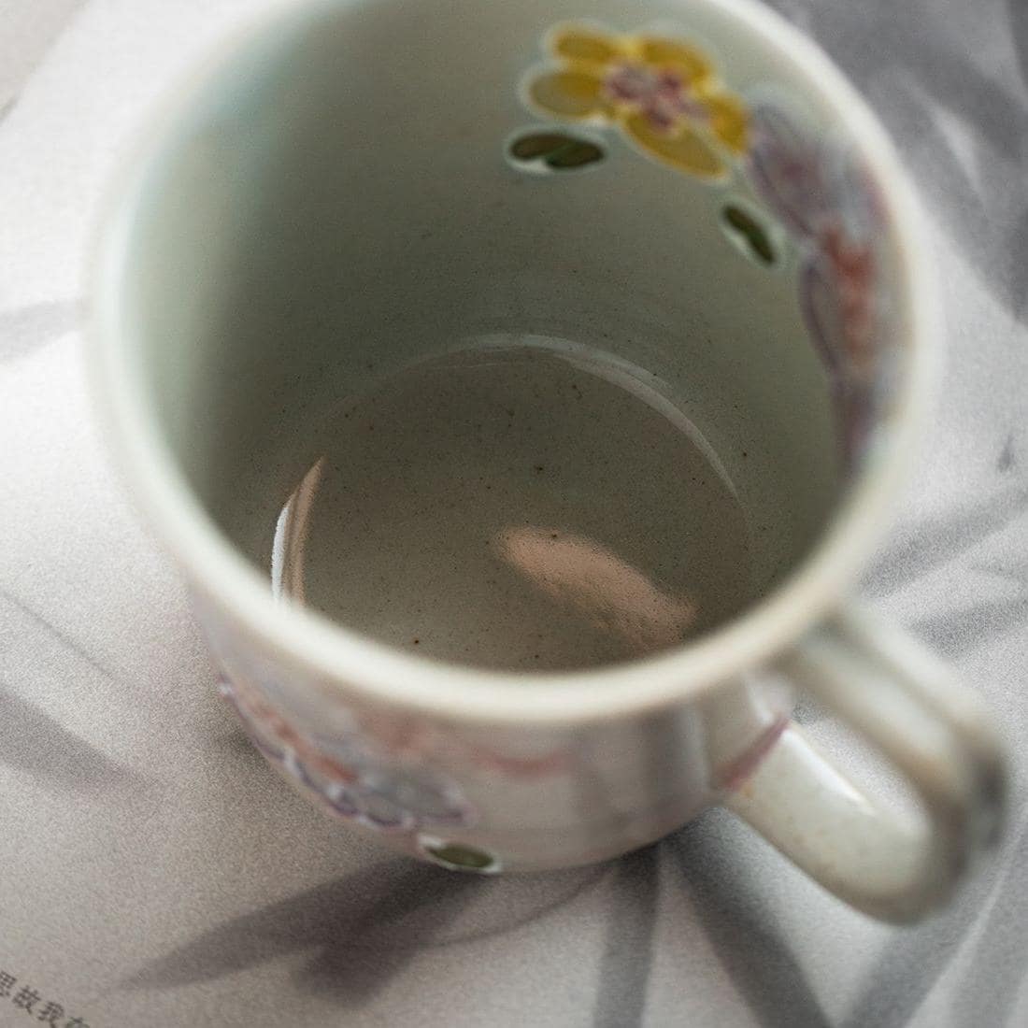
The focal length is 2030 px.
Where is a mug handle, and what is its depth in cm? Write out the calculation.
Pixel: (911, 743)
Edge pixels: (864, 614), (895, 922)
Span in pixels = sqrt((895 - 864)^2 + (922 - 614)^2) = 310 px
Actual span ≈ 3.7 cm
Distance = focal length * actual span / span in pixels = 2030 * 3.7 / 310 = 24.2 cm
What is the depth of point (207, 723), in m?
0.33
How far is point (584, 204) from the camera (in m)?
0.32
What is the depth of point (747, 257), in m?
0.31
